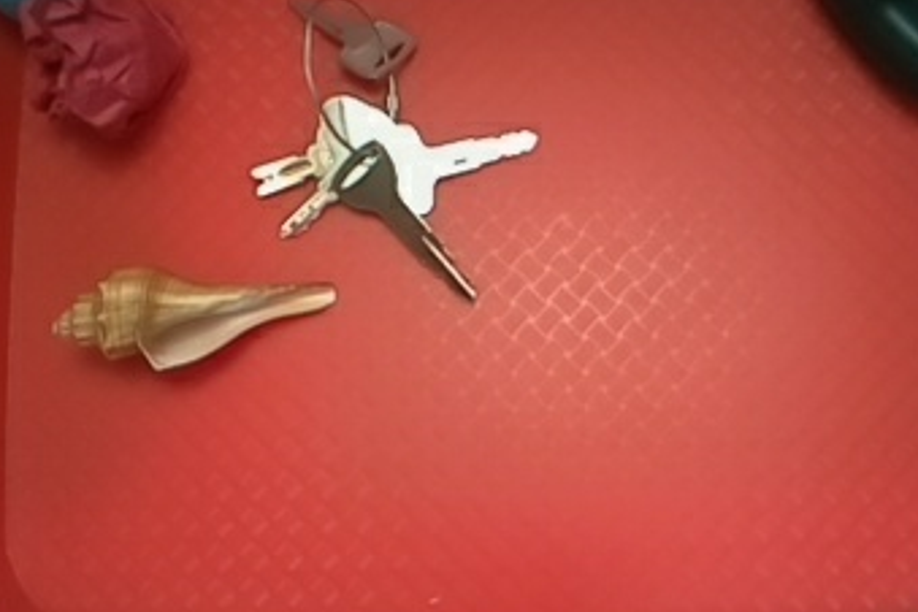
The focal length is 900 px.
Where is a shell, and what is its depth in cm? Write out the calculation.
Position in the image: (185, 315)
Edge pixels: (190, 364), (197, 283)
Size in pixels = √((197 − 190)² + (364 − 283)²) = 81 px
Actual size ≈ 2.5 cm
Distance from the camera = focal length × actual size / size in pixels = 900 × 2.5 / 81 = 27.8 cm
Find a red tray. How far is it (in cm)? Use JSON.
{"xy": [556, 561], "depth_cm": 28.7}
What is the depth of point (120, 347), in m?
0.270
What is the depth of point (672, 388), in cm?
29.3
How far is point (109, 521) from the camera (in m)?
0.287
